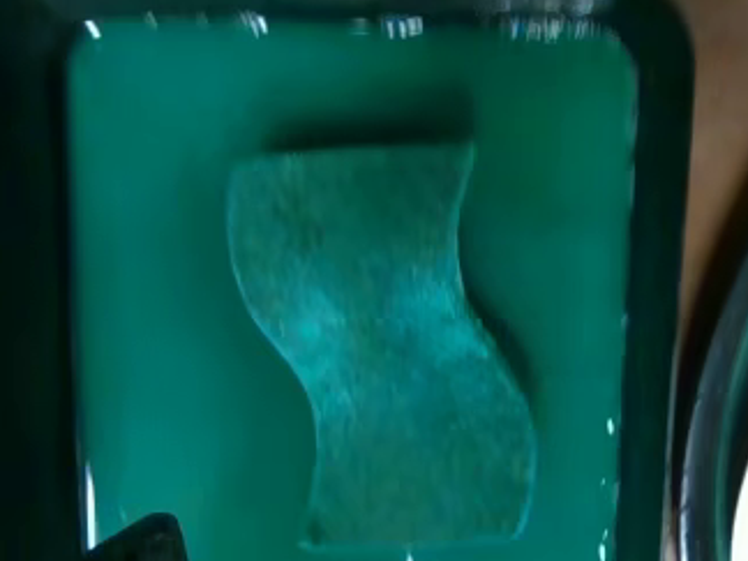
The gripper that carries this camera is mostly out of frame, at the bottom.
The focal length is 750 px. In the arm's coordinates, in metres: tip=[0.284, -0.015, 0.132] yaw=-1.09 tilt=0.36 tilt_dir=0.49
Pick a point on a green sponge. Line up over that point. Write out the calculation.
Green sponge: pixel (386, 347)
Where the gripper would land: (475, 367)
Error right in the picture ≈ -0.025 m
Error up in the picture ≈ 0.006 m
Picture right, in the arm's axes = (cos(yaw), sin(yaw)) = (cos(-1.09), sin(-1.09)) = (0.462, -0.887)
Picture up, in the arm's axes = (-sin(yaw), cos(yaw)) = (0.887, 0.462)
Move = error right * picture right + error up * picture up = -0.025 * (0.462, -0.887) + 0.006 * (0.887, 0.462) = (-0.006, 0.025) m
New position = tip + move = (0.284, -0.015) + (-0.006, 0.025) = (0.278, 0.010) m
Length of the move = sqrt((-0.006)^2 + 0.025^2) = 0.026 m
Lined up before the move (within 0.02 m)? 0.026 >= 0.02, so no
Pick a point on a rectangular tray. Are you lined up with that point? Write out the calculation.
Rectangular tray: pixel (24, 292)
Where the gripper would land: (475, 367)
Error right in the picture ≈ -0.134 m
Error up in the picture ≈ 0.019 m
Picture right, in the arm's axes = (cos(yaw), sin(yaw)) = (cos(-1.09), sin(-1.09)) = (0.462, -0.887)
Picture up, in the arm's axes = (-sin(yaw), cos(yaw)) = (0.887, 0.462)
Move = error right * picture right + error up * picture up = -0.134 * (0.462, -0.887) + 0.019 * (0.887, 0.462) = (-0.045, 0.128) m
New position = tip + move = (0.284, -0.015) + (-0.045, 0.128) = (0.239, 0.113) m
Length of the move = sqrt((-0.045)^2 + 0.128^2) = 0.136 m
Lined up (within 0.02 m)? 0.136 >= 0.02, so no
